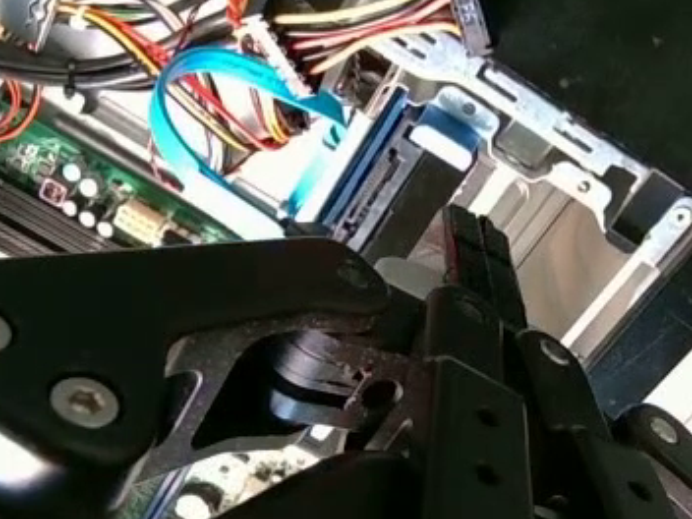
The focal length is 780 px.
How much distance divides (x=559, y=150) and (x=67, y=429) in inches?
6.18

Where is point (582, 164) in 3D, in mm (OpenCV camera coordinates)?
(58, -23, 187)

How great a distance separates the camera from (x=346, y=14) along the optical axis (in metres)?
0.170

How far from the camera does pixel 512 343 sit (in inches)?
5.05

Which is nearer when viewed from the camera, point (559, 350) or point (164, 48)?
point (559, 350)

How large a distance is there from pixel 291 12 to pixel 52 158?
0.737 ft

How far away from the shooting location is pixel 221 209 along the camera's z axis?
18.5cm

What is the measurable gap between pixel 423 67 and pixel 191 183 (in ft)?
0.198

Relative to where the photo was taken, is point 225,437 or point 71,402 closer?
point 71,402

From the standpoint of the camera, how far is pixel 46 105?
372 millimetres

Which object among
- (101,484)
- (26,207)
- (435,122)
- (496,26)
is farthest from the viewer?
(26,207)

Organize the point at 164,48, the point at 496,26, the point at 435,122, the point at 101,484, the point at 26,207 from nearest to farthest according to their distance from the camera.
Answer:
the point at 101,484 → the point at 496,26 → the point at 435,122 → the point at 164,48 → the point at 26,207

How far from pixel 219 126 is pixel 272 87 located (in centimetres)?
5.7

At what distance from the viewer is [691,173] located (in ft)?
0.579

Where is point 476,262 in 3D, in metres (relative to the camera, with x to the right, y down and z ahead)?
(0.026, 0.001, 0.152)

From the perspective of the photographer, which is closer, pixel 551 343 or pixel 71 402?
pixel 71 402

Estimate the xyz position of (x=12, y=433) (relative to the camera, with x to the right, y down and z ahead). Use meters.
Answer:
(-0.029, 0.015, 0.070)

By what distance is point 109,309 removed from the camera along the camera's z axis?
0.287ft

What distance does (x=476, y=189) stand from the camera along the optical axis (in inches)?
8.16

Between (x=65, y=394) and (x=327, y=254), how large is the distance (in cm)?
5.1

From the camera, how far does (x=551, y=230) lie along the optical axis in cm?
35.7

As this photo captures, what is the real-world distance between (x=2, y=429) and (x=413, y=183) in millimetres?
152

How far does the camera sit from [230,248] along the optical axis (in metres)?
0.107
